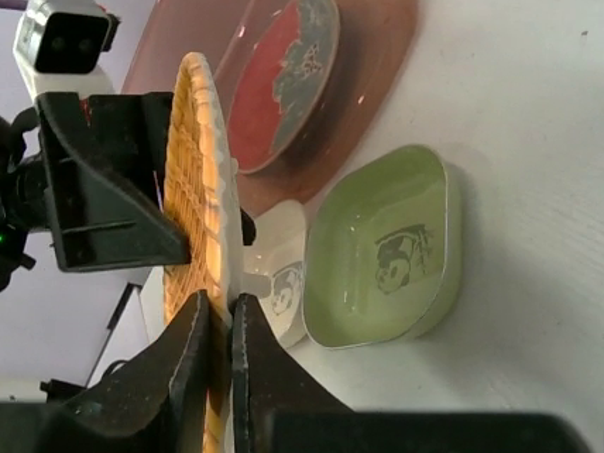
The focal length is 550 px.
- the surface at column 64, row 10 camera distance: 29.9 cm.
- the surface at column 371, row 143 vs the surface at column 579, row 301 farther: The surface at column 371, row 143.
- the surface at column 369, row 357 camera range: 41.4 cm.
